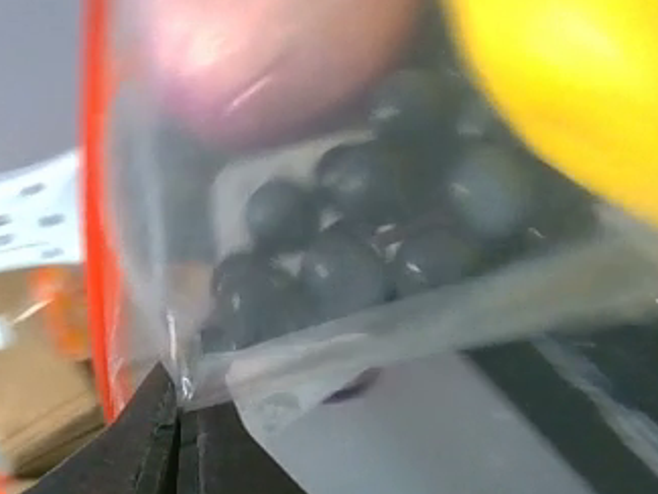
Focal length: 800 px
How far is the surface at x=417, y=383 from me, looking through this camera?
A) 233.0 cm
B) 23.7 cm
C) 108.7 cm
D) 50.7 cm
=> D
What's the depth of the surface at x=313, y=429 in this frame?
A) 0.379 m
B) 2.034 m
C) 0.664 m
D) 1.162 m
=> C
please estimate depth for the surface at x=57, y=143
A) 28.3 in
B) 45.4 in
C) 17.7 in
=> A
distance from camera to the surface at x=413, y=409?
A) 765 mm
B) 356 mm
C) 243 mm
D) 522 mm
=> D
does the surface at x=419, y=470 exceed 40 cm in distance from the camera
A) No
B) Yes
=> B
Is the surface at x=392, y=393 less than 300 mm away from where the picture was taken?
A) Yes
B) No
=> B
